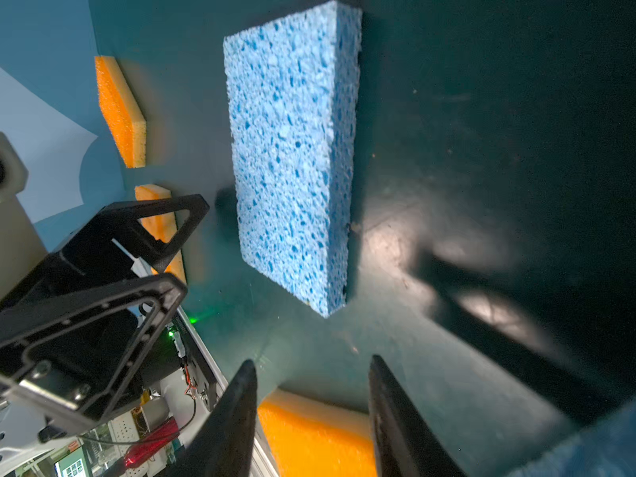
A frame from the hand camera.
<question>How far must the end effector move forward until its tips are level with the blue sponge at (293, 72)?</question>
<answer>6.1 centimetres</answer>
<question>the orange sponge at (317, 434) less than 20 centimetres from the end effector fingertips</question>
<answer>yes</answer>
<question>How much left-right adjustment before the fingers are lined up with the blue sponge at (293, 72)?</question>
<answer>left: 0.4 centimetres</answer>
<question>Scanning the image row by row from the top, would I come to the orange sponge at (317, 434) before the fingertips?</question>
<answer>no</answer>
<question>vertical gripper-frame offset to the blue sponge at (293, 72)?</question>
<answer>up: 8.9 centimetres</answer>
